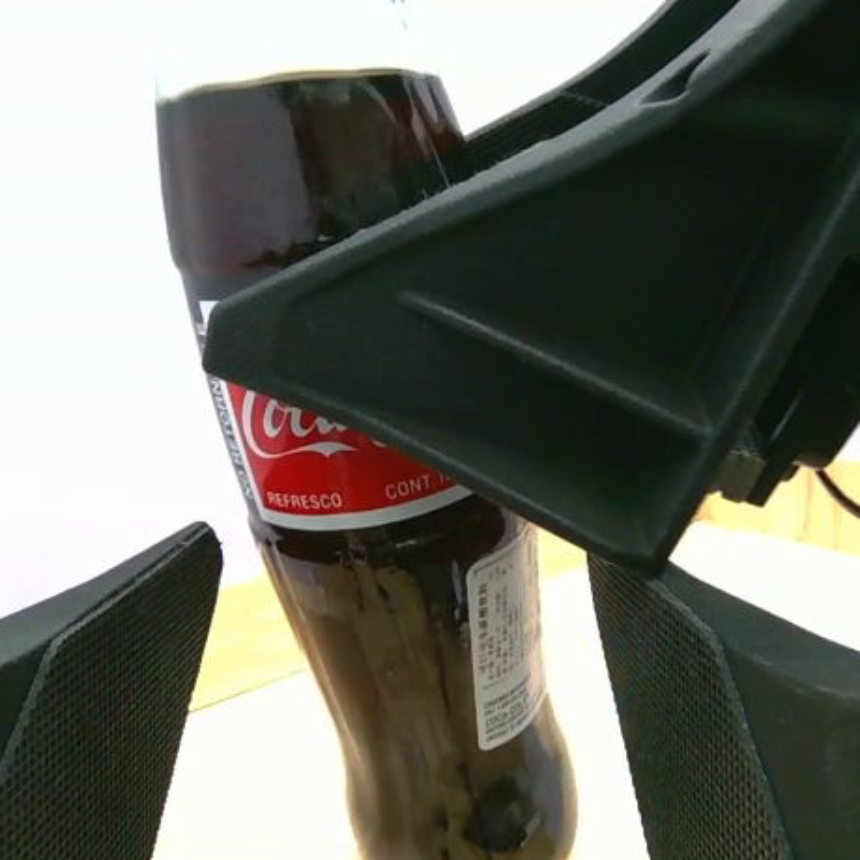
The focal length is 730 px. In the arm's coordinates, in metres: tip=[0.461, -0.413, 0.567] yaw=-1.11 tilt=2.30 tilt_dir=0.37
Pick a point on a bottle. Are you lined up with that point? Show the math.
Bottle: at (303, 131)
Spot straight below the gripper: (420, 712)
Error right in the picture ≈ -0.006 m
Error up in the picture ≈ -0.025 m (measured in the arm's xy plane; from this camera angle, the point appears above the landing spot)
Picture right, in the arm's axes = (cos(yaw), sin(yaw)) = (cos(-1.11), sin(-1.11)) = (0.445, -0.896)
Picture up, in the arm's axes = (-sin(yaw), cos(yaw)) = (0.896, 0.445)
Move = error right × picture right + error up × picture up = -0.006 × (0.445, -0.896) + (-0.025) × (0.896, 0.445) = (-0.025, -0.006) m
Goal = tip + move = (0.461, -0.413) + (-0.025, -0.006) = (0.436, -0.419) m
Distance to move = √((-0.025)² + (-0.006)²) = 0.026 m
Lined up (within 0.02 m)? 0.026 ≥ 0.02, so no
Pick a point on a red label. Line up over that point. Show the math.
Red label: at (320, 475)
Spot straight below the gripper: (420, 712)
Error right in the picture ≈ -0.012 m
Error up in the picture ≈ -0.017 m (measured in the arm's xy plane; from this camera angle, the point appears above the landing spot)
Picture right, in the arm's axes = (cos(yaw), sin(yaw)) = (cos(-1.11), sin(-1.11)) = (0.445, -0.896)
Picture up, in the arm's axes = (-sin(yaw), cos(yaw)) = (0.896, 0.445)
Move = error right × picture right + error up × picture up = -0.012 × (0.445, -0.896) + (-0.017) × (0.896, 0.445) = (-0.021, 0.003) m
Goal = tip + move = (0.461, -0.413) + (-0.021, 0.003) = (0.440, -0.410) m
Distance to move = √((-0.021)² + 0.003²) = 0.021 m
Lined up to begin with (within 0.02 m)? 0.021 ≥ 0.02, so no
